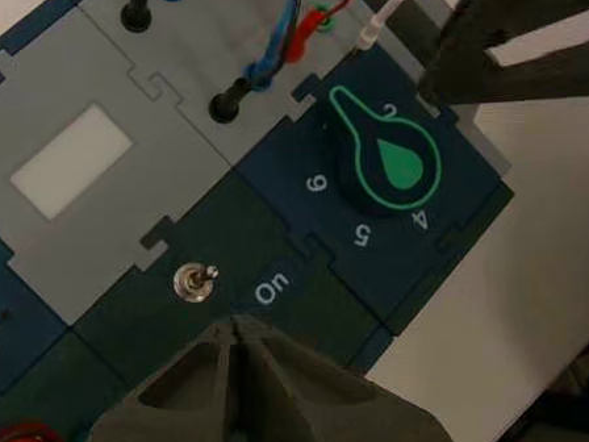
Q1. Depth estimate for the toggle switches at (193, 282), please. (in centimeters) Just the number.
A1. 24.0

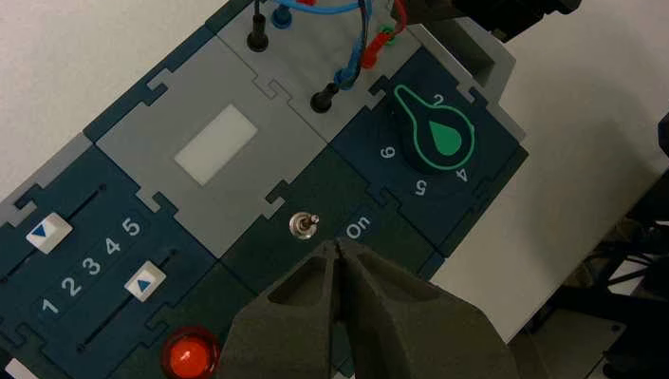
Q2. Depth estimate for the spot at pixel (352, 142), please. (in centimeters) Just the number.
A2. 26.8

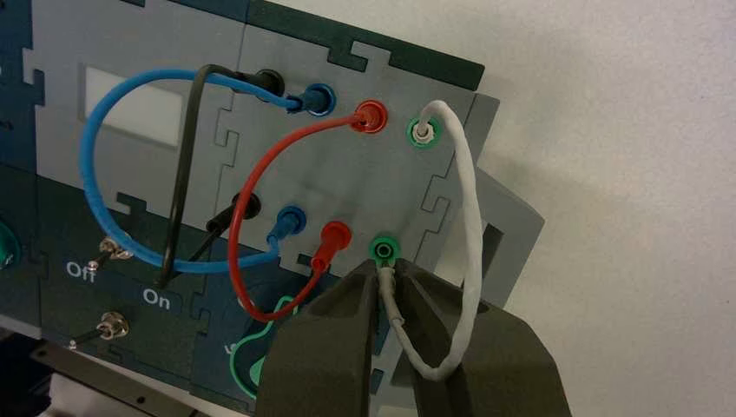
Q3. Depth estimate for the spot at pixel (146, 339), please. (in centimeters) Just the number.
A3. 21.3

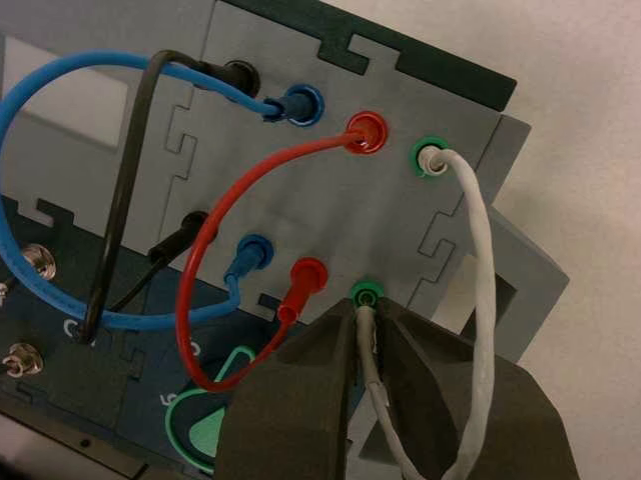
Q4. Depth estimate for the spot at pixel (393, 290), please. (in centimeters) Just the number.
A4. 15.6

